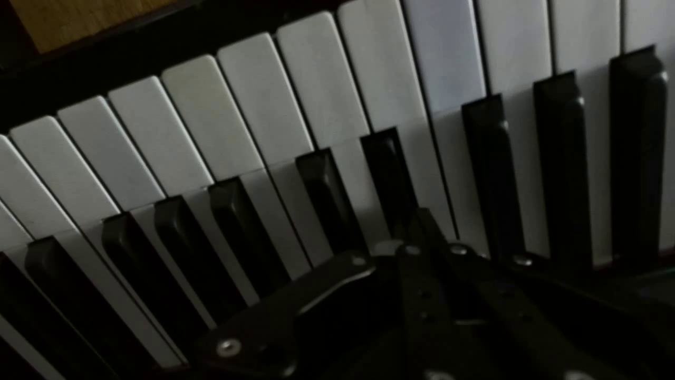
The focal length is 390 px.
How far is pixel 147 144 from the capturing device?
0.514ft

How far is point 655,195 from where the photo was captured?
0.155 metres

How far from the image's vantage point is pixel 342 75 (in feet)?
0.469

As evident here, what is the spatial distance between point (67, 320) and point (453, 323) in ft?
0.659

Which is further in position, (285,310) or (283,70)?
(283,70)

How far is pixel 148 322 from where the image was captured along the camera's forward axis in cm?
20.2

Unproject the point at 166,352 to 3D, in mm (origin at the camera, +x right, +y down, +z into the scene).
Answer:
(-95, 89, 213)

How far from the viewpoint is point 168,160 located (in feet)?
0.524

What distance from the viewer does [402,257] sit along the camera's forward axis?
0.124 meters

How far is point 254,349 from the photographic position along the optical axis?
0.280ft

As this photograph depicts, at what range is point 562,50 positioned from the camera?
138 millimetres

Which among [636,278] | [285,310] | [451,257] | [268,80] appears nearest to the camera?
[285,310]

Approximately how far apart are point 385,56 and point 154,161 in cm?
10.2

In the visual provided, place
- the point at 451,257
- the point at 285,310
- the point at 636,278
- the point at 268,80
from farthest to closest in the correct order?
the point at 636,278 > the point at 268,80 > the point at 451,257 > the point at 285,310

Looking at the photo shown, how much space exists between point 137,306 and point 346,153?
136mm

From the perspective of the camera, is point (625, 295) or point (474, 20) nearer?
point (625, 295)

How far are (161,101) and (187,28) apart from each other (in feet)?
0.097

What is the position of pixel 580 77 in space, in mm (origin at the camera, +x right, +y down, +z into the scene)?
(89, -42, 142)

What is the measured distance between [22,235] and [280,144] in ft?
0.429

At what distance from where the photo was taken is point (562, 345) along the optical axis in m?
0.077

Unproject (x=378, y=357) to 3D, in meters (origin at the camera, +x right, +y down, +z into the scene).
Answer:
(0.009, 0.036, 0.085)

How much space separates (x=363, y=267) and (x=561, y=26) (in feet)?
0.354
